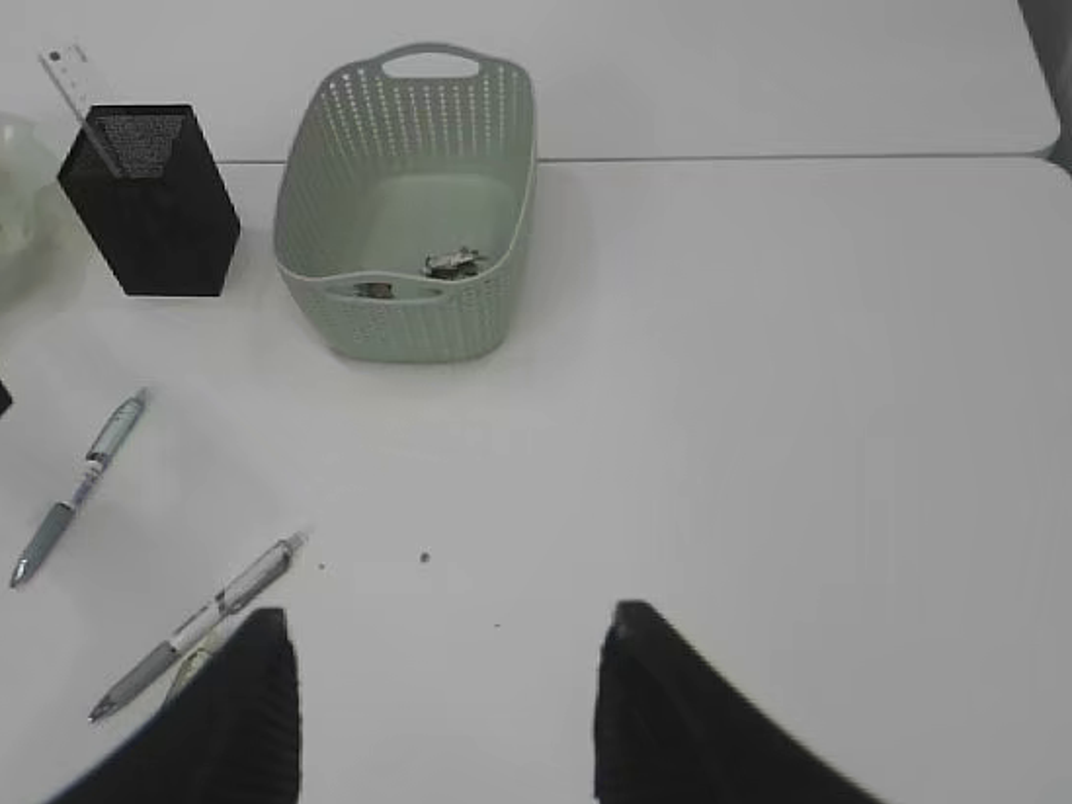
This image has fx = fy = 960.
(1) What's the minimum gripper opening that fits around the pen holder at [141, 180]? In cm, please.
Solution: 9.6
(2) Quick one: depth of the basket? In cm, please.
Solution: 72.4
